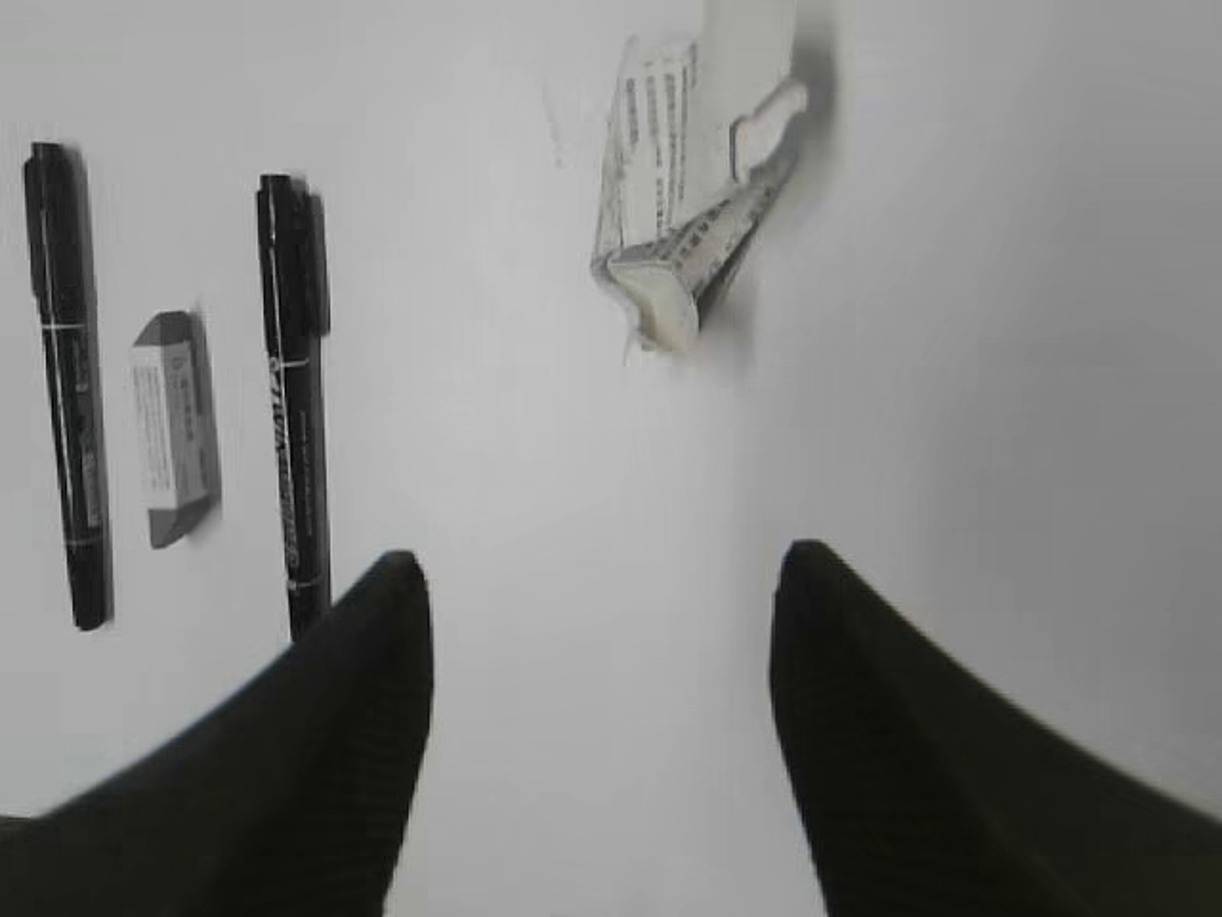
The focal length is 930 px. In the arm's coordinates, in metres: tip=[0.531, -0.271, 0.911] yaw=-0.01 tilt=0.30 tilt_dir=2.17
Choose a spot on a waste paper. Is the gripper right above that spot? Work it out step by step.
Waste paper: pixel (697, 191)
Where the gripper would land: (681, 429)
Offset right in the picture ≈ 0.003 m
Offset up in the picture ≈ 0.060 m
Picture right, in the arm's axes = (cos(yaw), sin(yaw)) = (cos(-0.01), sin(-0.01)) = (1.000, -0.010)
Picture up, in the arm's axes = (-sin(yaw), cos(yaw)) = (0.010, 1.000)
Move = offset right × picture right + offset up × picture up = 0.003 × (1.000, -0.010) + 0.060 × (0.010, 1.000) = (0.004, 0.060) m
Goal = tip + move = (0.531, -0.271) + (0.004, 0.060) = (0.535, -0.211) m
Distance to move = √(0.004² + 0.060²) = 0.060 m
Lined up (within 0.02 m)? 0.060 ≥ 0.02, so no
